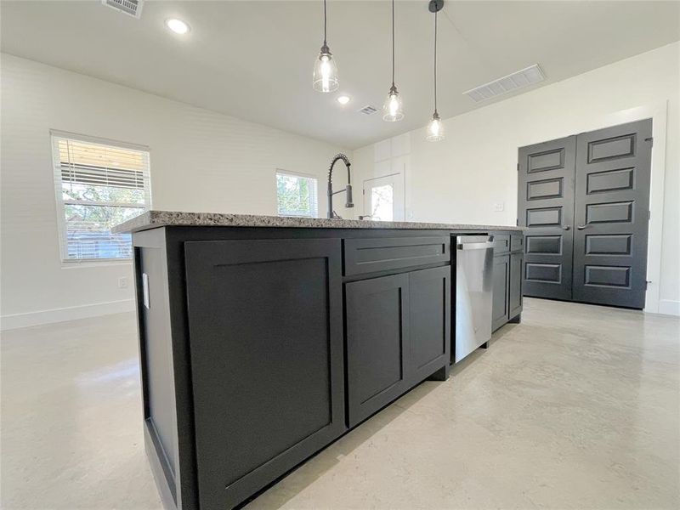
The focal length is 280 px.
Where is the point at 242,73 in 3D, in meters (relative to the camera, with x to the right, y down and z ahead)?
(-1.17, -2.18, 3.33)

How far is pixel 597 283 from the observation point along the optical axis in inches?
133

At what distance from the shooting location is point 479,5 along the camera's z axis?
2402mm

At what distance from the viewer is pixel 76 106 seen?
326 centimetres

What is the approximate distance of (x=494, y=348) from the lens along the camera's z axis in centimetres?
217

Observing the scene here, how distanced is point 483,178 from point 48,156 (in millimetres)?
5702

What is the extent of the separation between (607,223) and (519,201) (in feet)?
3.28

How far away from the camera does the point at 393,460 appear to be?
108cm

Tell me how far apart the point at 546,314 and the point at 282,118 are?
15.3ft

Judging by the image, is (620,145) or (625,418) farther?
(620,145)

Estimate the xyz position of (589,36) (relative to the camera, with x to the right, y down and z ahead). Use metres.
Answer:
(2.51, -2.20, 2.79)

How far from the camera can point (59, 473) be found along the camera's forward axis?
1.05 m

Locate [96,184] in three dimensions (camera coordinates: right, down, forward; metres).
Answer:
(-3.02, -0.88, 3.45)

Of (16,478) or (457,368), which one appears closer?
(16,478)

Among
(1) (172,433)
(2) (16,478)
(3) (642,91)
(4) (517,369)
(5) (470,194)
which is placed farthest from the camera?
(5) (470,194)

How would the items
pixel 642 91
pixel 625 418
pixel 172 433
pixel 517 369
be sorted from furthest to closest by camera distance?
pixel 642 91 > pixel 517 369 > pixel 625 418 > pixel 172 433

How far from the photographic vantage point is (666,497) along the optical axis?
0.91 m

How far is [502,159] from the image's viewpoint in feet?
13.7

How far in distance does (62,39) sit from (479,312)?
452 cm

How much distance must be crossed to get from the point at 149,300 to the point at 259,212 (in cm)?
401

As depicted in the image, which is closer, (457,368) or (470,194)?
(457,368)

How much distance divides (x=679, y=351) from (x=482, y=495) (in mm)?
2269

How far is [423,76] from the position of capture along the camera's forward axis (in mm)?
3479
